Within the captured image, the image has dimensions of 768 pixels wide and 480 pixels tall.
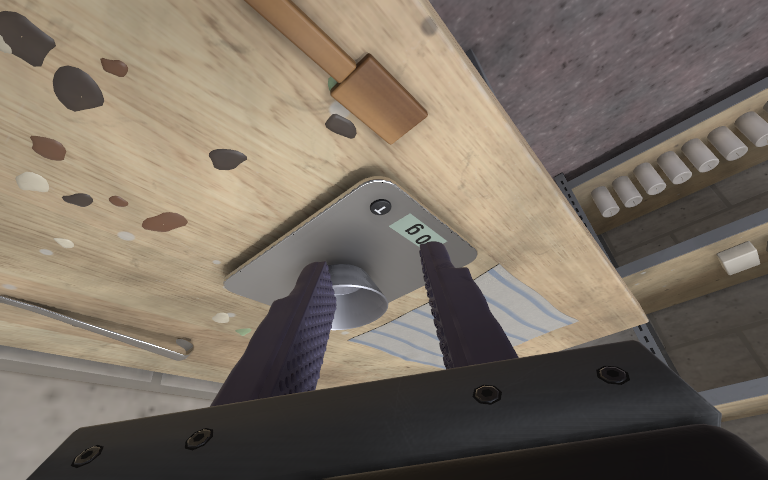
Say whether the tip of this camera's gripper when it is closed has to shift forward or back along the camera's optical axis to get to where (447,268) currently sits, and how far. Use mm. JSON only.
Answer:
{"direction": "back", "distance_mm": 41}

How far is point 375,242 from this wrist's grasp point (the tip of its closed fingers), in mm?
174

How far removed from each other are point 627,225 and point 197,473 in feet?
6.888

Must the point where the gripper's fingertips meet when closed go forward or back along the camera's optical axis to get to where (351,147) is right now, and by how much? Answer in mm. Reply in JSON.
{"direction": "forward", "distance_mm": 104}

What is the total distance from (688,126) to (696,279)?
0.547 meters

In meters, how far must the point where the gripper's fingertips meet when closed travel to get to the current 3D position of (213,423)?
0.119

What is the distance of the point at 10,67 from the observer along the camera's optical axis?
21.8 cm

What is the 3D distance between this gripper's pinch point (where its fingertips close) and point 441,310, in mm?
71

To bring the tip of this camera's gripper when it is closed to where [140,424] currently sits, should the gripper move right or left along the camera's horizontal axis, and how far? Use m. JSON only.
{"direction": "left", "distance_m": 0.044}

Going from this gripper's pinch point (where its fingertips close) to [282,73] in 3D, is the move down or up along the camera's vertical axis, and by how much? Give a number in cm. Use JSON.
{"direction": "up", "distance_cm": 11.9}

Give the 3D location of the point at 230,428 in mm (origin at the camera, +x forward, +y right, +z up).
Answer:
(68, -27, -33)

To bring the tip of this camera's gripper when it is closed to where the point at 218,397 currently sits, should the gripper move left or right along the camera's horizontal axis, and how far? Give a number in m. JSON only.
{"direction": "left", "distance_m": 0.038}

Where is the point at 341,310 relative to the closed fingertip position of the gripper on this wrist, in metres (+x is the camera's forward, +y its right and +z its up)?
(0.237, -0.043, -0.060)

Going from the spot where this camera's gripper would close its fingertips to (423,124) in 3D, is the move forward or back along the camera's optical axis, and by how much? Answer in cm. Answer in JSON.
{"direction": "forward", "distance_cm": 9.5}

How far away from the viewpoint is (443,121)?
0.279 metres

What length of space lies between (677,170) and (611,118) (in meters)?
0.299

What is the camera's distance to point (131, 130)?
258 mm

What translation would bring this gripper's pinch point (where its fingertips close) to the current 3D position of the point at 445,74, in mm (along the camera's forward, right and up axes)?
(65, 43, 124)

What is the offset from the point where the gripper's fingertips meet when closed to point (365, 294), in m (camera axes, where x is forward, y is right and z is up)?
(0.229, -0.017, -0.042)

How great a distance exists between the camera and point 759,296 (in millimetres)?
1408
